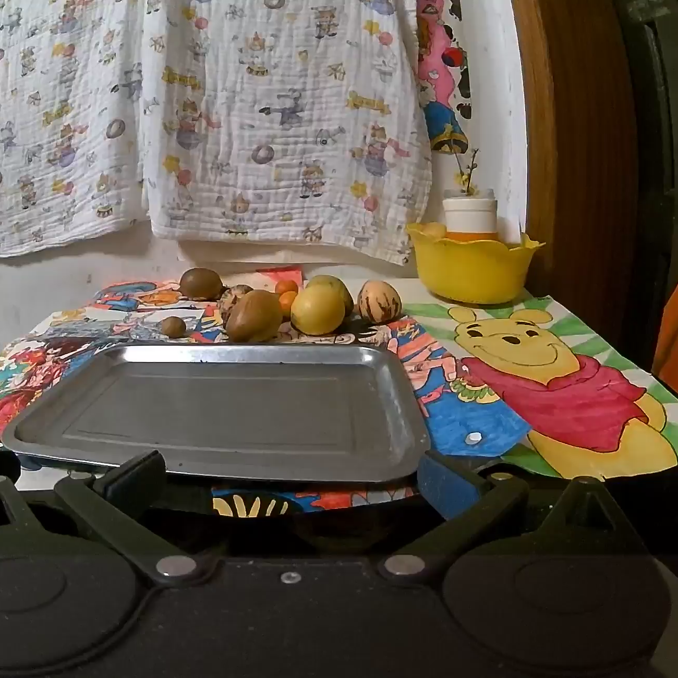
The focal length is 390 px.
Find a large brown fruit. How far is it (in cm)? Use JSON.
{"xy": [256, 316], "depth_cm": 40.9}
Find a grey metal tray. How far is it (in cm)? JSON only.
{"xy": [224, 410], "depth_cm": 30.3}
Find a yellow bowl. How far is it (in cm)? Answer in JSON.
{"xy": [476, 271], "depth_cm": 47.2}
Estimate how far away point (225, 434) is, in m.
0.273
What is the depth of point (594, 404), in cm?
27.3
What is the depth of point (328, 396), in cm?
31.7
